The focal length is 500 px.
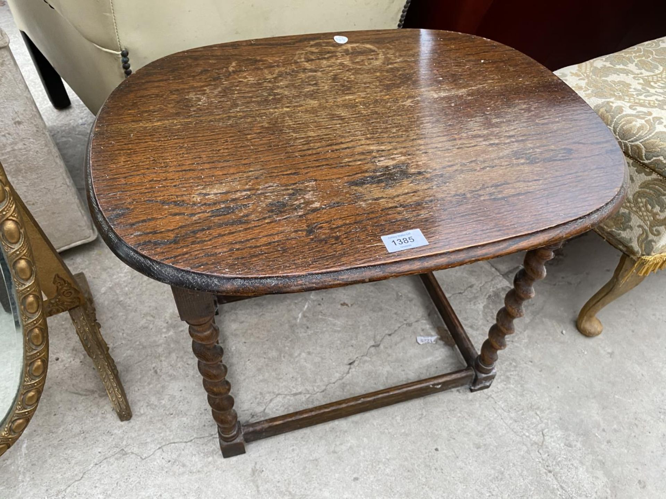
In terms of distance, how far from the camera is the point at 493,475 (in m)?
1.04

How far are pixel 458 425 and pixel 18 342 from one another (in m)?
0.87

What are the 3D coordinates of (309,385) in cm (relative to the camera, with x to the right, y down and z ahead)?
(-5, 32, 116)

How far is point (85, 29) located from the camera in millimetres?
1071

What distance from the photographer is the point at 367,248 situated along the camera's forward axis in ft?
2.08

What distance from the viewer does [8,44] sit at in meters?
1.03

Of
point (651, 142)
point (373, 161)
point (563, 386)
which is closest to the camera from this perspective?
point (373, 161)

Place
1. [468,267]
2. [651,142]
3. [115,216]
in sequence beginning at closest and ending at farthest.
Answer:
1. [115,216]
2. [651,142]
3. [468,267]

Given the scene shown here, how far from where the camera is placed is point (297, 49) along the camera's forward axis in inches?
39.4

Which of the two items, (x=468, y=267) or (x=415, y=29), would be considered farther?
(x=468, y=267)

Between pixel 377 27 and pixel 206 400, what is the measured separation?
1.04 metres

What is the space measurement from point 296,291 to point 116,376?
67 centimetres

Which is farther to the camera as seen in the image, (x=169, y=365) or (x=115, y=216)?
(x=169, y=365)

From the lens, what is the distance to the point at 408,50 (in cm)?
102

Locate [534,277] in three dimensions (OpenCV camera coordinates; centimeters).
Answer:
(37, 5, 91)

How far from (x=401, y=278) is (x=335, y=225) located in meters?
0.81

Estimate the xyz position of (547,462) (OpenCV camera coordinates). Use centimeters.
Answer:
(46, 46, 107)

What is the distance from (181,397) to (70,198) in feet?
1.97

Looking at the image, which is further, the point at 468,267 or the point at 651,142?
the point at 468,267

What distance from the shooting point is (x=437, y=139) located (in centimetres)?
80

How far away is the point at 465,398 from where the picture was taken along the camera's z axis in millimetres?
1154

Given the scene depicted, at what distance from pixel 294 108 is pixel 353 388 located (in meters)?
0.65

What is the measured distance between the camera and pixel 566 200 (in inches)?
28.1
